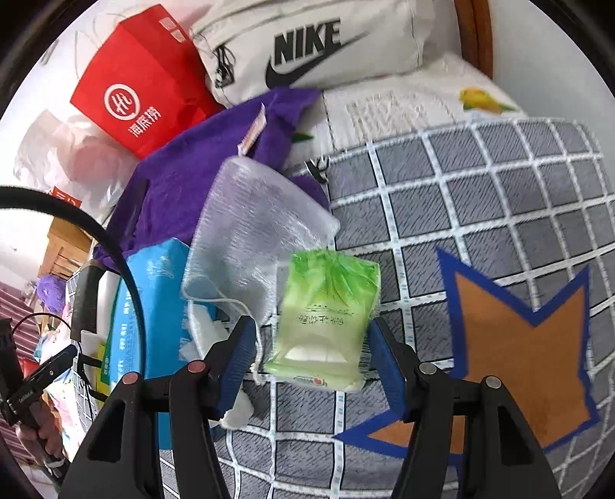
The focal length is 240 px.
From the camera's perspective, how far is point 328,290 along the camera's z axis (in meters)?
0.12

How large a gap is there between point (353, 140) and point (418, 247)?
12.5 centimetres

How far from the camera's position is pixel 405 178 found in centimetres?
15.2

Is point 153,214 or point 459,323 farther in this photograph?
point 153,214

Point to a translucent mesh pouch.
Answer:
[253,230]

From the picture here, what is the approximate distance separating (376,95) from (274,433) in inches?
13.03

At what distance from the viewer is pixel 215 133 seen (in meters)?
0.28

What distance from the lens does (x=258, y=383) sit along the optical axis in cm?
14.1

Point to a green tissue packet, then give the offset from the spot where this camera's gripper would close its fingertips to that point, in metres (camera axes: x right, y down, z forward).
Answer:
(327, 314), offset (0.006, -0.010, -0.014)

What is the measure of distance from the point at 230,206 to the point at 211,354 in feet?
0.32

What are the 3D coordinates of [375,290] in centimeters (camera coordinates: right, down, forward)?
(3.3, 1.5, 11.9)

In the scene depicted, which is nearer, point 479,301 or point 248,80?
point 479,301

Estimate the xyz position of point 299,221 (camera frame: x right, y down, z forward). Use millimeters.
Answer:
(-9, -27, 157)

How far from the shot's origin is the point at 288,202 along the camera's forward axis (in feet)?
0.50

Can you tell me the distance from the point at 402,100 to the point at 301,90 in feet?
0.40

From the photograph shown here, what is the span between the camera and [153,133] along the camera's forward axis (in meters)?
0.32

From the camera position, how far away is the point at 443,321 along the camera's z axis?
117mm

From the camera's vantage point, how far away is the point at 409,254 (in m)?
0.14

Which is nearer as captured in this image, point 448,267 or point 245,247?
point 448,267
